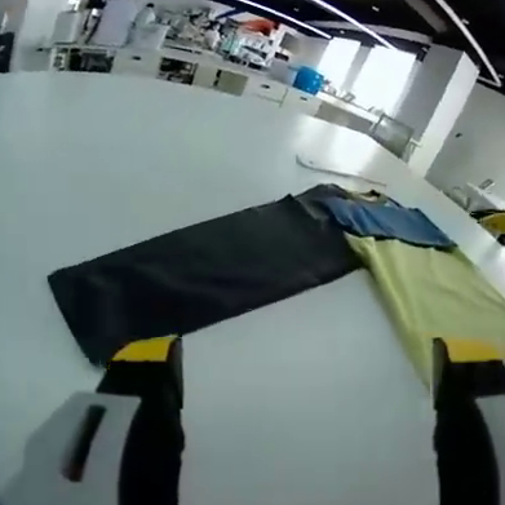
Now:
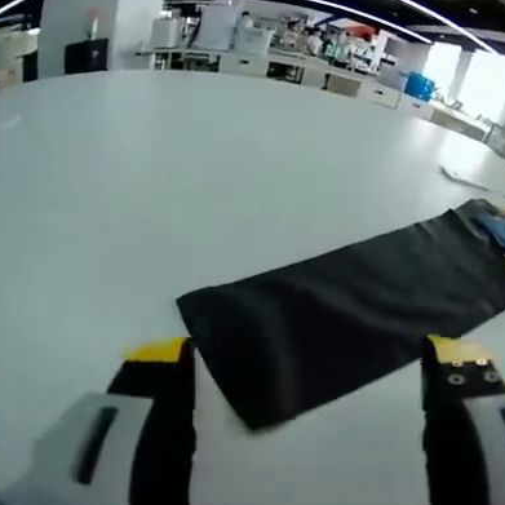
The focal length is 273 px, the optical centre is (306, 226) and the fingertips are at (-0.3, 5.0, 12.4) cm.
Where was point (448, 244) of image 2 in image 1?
[279, 224]
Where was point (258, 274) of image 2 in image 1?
[114, 251]
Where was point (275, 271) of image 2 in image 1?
[125, 249]
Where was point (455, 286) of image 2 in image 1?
[278, 259]
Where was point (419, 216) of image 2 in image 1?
[256, 201]
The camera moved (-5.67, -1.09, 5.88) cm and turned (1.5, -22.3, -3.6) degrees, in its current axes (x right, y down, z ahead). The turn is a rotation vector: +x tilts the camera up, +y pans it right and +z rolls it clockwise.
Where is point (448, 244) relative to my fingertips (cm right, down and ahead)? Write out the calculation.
Match in image 1: (279, 224)
Lens distortion: too large to triangulate
Depth by eye ≈ 26.7 cm
Right of the camera ≈ 15.5 cm
Down from the camera ≈ 2.0 cm
From the fingertips = (right, down, depth) - fingertips = (15.5, 2.0, 26.7) - (-0.3, 5.0, 12.4) = (15.8, -3.0, 14.3) cm
Between the fingers? no
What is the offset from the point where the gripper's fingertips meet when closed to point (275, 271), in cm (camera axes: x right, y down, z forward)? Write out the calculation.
Match in image 1: (125, 249)
Lens distortion: too large to triangulate
Depth by eye ≈ 18.7 cm
Right of the camera = (x - centre x) · depth / focal length = (275 - 306) · 18.7 / 273 = -2.1 cm
Down from the camera = (y - centre y) · depth / focal length = (271 - 226) · 18.7 / 273 = 3.1 cm
From the fingertips = (right, down, depth) - fingertips = (-2.1, 3.1, 18.7) - (-0.3, 5.0, 12.4) = (-1.8, -1.9, 6.3) cm
Between the fingers? no
